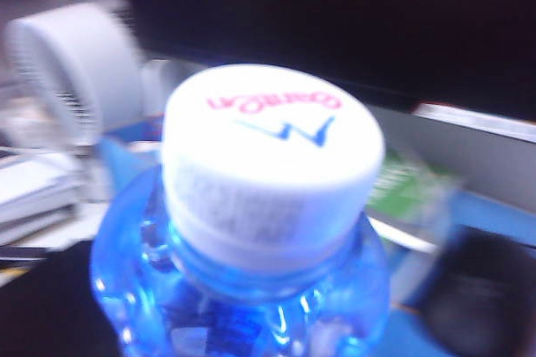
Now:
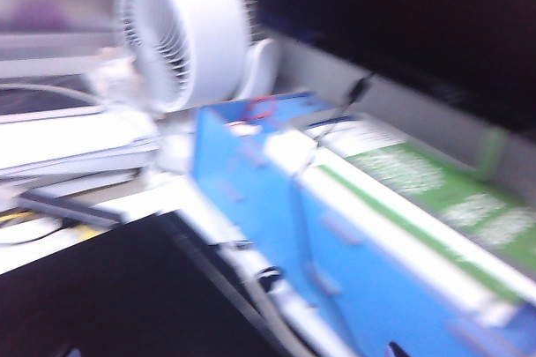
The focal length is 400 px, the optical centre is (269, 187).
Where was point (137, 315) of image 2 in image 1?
[62, 335]
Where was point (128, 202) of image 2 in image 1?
[55, 238]
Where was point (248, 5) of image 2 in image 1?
[133, 32]
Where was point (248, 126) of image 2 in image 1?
[147, 143]
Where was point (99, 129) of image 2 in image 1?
[21, 176]
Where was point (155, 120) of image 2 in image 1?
[76, 156]
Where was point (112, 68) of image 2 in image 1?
[24, 117]
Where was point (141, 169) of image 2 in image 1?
[71, 205]
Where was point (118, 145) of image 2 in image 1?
[41, 188]
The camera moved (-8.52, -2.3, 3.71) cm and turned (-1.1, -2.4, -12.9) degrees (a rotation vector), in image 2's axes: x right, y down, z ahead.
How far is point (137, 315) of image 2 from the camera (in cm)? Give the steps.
Same point in image 1: (62, 335)
Lens distortion: small
Corrected for the turn = (62, 335) rotated by (1.1, 2.4, 12.9) degrees = (58, 277)
Parallax in x = 58 - 137 = -79 px
Pixels from centre = 58 - 269 = -211 px
Depth = (focal length * move right - pixels from centre * move ahead) / parallax = (400 * (-8.52) - (-211) * 3.71) / (-79) = (-3408 - (-782.81)) / (-79) = -2625.19 / (-79) = 33.2 cm
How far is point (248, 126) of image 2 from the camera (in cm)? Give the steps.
Same point in image 1: (147, 143)
Lens distortion: small
Corrected for the turn = (147, 143) rotated by (1.1, 2.4, 12.9) degrees = (178, 112)
Parallax in x = 178 - 248 = -70 px
Pixels from centre = 178 - 269 = -91 px
Depth = (focal length * move right - pixels from centre * move ahead) / parallax = (400 * (-8.52) - (-91) * 3.71) / (-70) = (-3408 - (-337.61)) / (-70) = -3070.39 / (-70) = 43.9 cm
